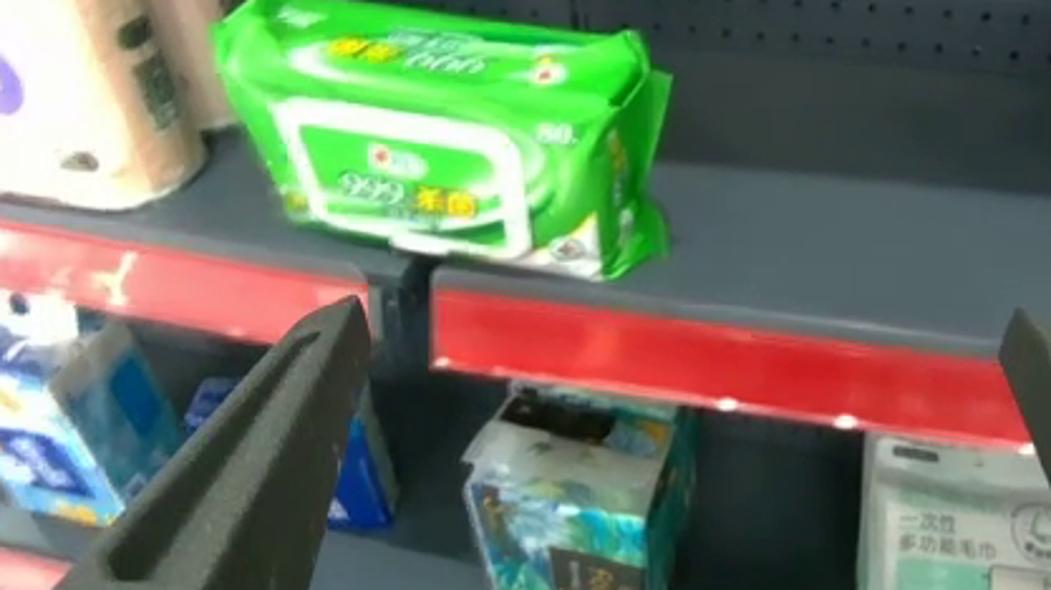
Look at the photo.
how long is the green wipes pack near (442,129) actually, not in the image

19.1cm or so.

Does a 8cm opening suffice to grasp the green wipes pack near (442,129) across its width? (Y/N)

N

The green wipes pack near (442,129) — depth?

It's 34.8cm away.

